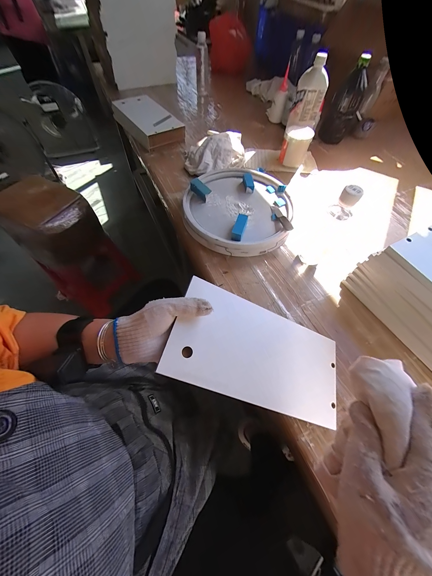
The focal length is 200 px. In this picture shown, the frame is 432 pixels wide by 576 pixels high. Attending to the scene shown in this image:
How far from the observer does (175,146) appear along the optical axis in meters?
0.722

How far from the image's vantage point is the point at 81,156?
6.998 feet

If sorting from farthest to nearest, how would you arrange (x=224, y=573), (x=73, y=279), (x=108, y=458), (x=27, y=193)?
(x=73, y=279) → (x=27, y=193) → (x=224, y=573) → (x=108, y=458)

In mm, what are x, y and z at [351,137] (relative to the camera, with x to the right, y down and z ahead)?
(548, -608, 823)

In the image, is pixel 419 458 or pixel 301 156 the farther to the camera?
pixel 301 156

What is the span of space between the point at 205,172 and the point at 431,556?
733 millimetres

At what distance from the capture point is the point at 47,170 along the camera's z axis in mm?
1785

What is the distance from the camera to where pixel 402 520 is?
0.147 m

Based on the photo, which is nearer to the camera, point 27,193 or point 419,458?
point 419,458

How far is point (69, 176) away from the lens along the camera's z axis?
1883 millimetres

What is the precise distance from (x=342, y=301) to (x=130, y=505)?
1.573 feet

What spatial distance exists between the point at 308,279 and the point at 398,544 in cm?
40.0

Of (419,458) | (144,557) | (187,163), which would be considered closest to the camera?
(419,458)

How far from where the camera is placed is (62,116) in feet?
5.735

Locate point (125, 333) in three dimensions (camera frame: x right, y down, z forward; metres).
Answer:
(-0.114, 0.057, 0.256)

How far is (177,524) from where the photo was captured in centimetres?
31.2

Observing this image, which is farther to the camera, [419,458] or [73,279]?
[73,279]

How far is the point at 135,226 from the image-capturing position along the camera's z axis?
1528 mm

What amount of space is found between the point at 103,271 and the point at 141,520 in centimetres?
121.4

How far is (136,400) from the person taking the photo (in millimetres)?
394

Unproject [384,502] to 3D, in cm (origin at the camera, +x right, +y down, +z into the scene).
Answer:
(12.6, 15.9, 15.2)

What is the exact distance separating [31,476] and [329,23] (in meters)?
1.526

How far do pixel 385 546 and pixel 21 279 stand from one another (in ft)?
6.836
